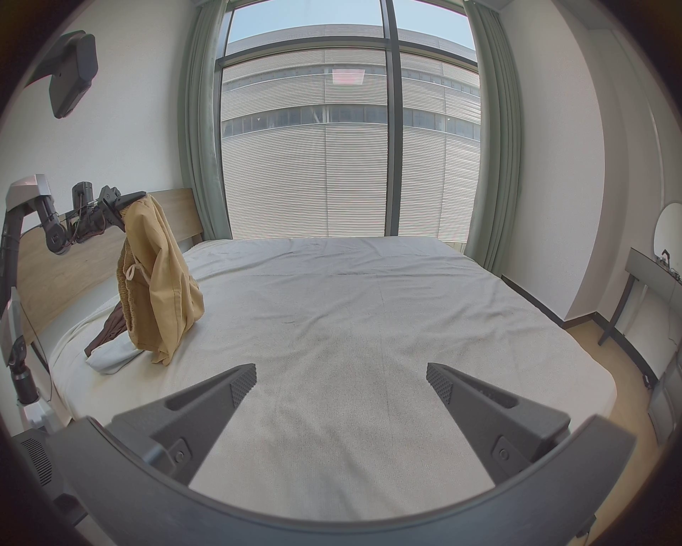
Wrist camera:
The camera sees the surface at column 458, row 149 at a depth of 1144mm.
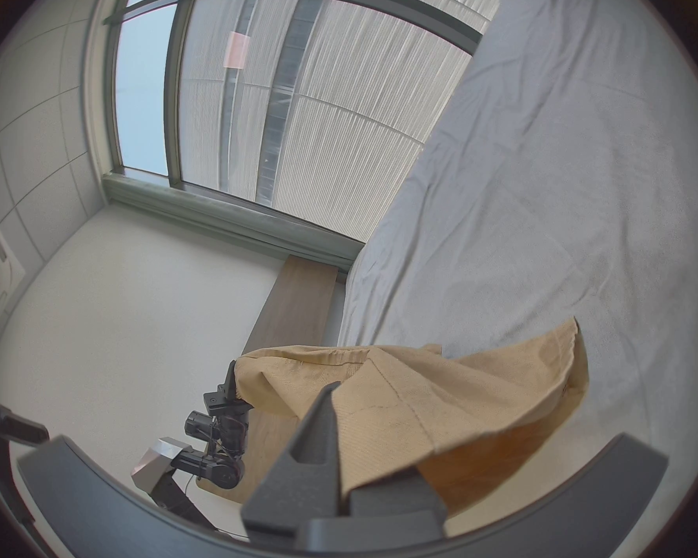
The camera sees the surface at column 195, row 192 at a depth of 1292mm.
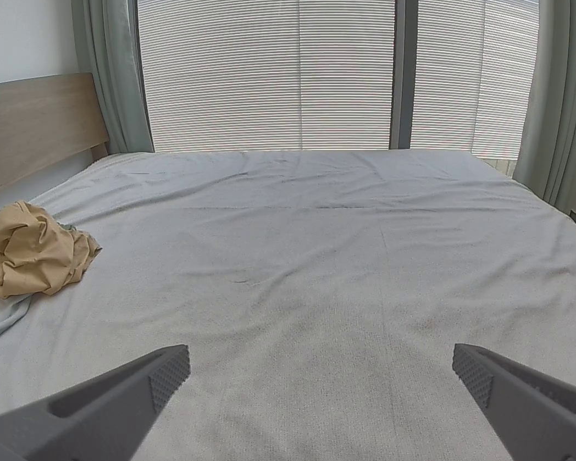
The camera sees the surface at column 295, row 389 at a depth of 330mm.
